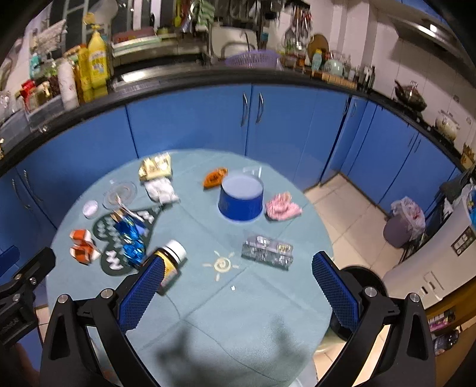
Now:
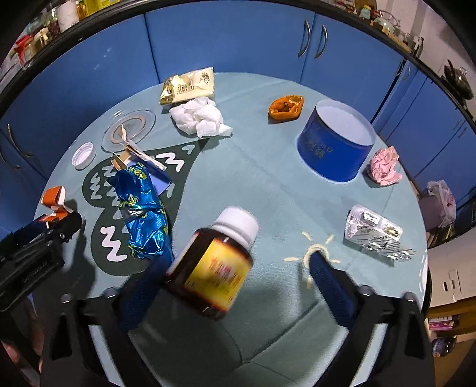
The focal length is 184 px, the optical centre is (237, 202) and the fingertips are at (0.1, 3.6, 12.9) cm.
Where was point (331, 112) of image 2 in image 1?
[234, 181]
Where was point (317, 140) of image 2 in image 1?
[223, 199]
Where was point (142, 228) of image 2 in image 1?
[132, 248]
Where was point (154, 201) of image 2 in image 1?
[138, 236]
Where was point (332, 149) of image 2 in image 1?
[229, 204]
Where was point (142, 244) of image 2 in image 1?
[131, 256]
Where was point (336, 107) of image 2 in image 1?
[239, 175]
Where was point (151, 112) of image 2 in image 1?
[134, 184]
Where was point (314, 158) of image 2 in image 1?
[224, 210]
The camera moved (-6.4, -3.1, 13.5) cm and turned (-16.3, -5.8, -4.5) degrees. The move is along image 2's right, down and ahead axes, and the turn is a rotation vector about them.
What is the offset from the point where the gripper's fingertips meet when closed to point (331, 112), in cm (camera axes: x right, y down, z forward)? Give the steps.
Same point in image 1: (234, 181)
Lens distortion: too large to triangulate
Depth ≈ 14.8 cm
Right of the camera ≈ 9.3 cm
Down from the camera ≈ -8.8 cm
From the fingertips = (right, down, depth) − fingertips = (9.3, -8.8, 14.8) − (0.1, 3.6, 12.9) = (9.2, -12.4, 1.9) cm
Between the fingers? no
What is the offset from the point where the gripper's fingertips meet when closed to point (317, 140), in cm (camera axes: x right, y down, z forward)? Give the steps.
Same point in image 1: (223, 199)
Lens distortion: too large to triangulate
Depth ≈ 15.1 cm
Right of the camera ≈ 7.4 cm
Down from the camera ≈ -5.8 cm
From the fingertips = (right, down, depth) − fingertips = (7.4, -5.8, 15.1) − (0.1, 3.6, 12.9) = (7.3, -9.4, 2.2) cm
Between the fingers? no
